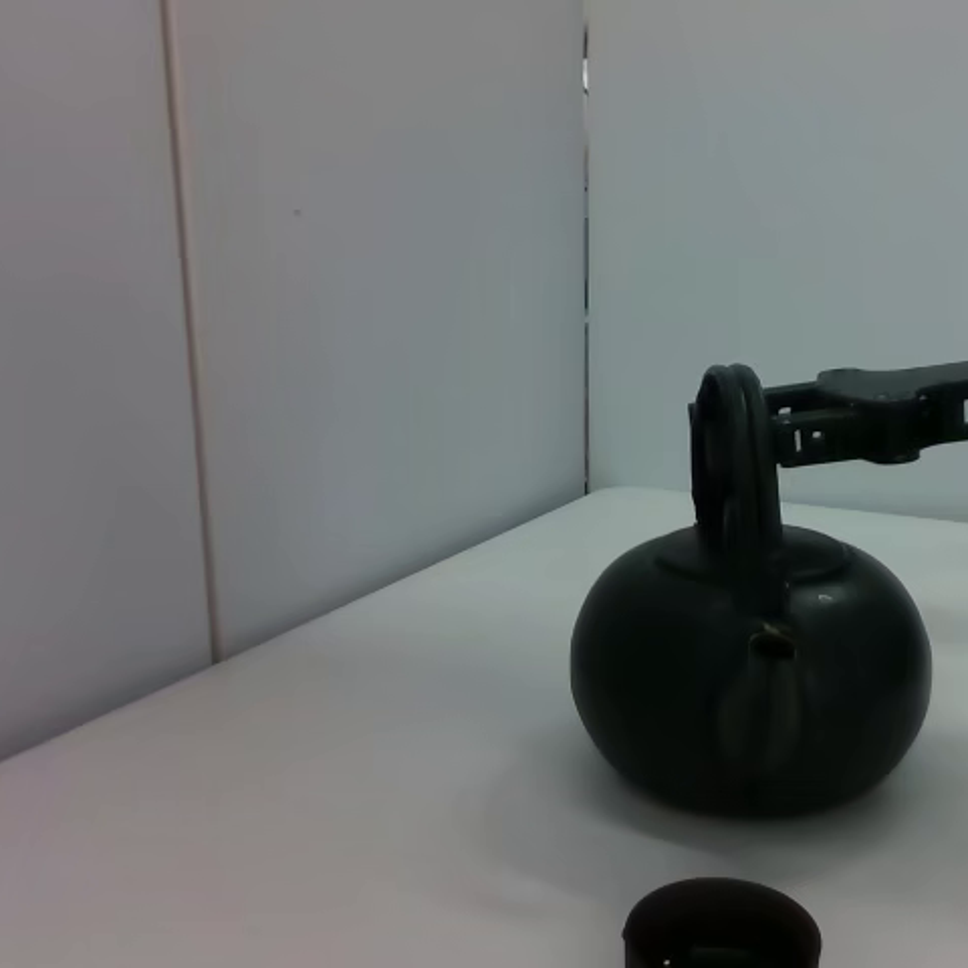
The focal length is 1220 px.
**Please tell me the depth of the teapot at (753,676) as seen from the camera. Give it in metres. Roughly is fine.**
0.40 metres.

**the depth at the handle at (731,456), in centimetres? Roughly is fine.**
42 centimetres.

